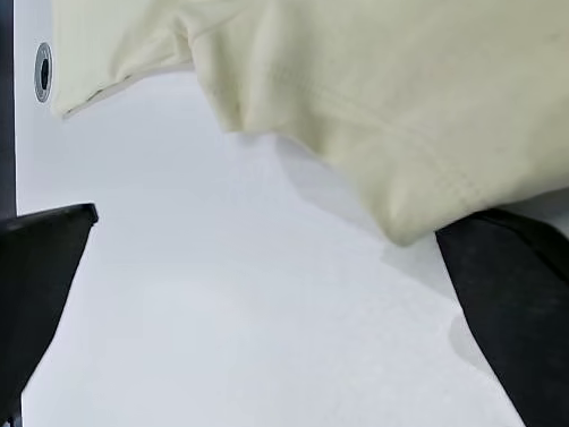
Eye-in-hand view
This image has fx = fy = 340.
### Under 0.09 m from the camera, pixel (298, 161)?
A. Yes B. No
B

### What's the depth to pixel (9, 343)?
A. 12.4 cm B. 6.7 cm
B

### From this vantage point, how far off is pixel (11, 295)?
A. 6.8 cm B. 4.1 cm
A

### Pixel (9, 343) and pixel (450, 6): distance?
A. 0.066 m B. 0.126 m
B

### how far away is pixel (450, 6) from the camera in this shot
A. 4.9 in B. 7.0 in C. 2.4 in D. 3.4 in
D

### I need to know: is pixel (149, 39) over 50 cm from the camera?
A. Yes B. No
B

